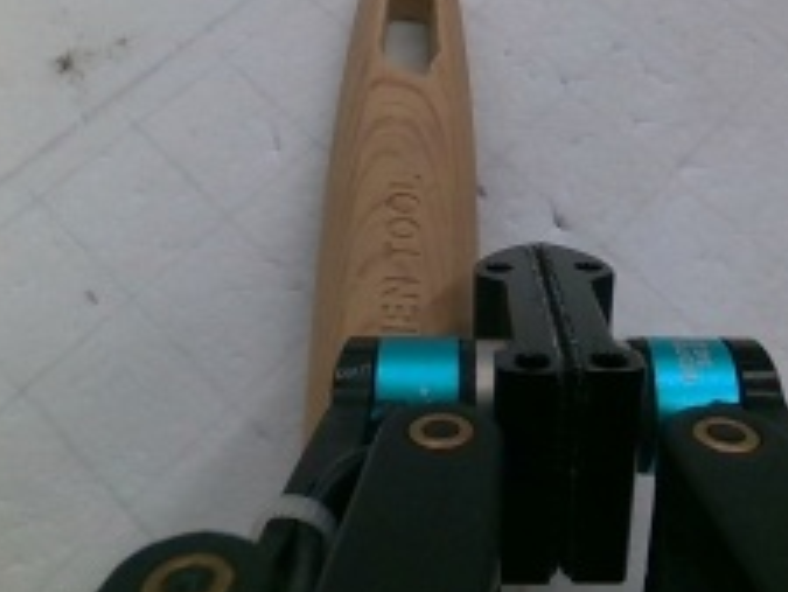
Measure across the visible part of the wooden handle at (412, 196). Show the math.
Real span ≈ 2.3 cm
Endpoints: (325, 189), (475, 202)
Apparent span = sqrt((475 - 325)^2 + (202 - 189)^2) = 151 px
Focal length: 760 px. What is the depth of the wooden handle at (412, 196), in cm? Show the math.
Distance from the camera = focal length * real span / apparent span = 760 * 2.3 / 151 = 11.6 cm
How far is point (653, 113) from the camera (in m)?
0.139
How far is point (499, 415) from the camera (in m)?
0.075
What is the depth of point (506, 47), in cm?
14.1
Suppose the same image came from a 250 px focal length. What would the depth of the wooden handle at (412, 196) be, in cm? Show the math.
Distance from the camera = focal length * real span / apparent span = 250 * 2.3 / 151 = 3.8 cm
